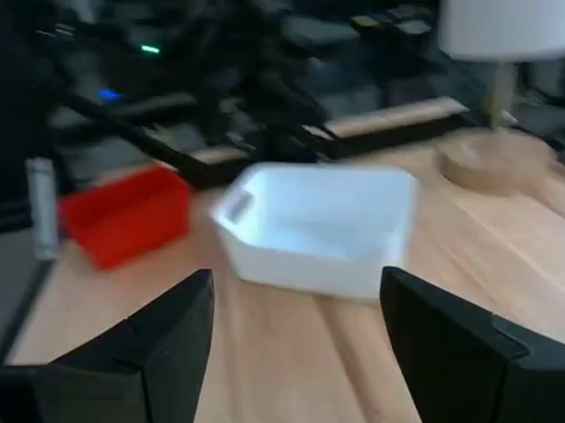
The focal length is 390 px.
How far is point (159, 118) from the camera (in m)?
1.059
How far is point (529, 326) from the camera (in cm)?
33.8
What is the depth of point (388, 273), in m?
0.101
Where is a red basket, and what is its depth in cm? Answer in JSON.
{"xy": [125, 216], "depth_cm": 48.1}
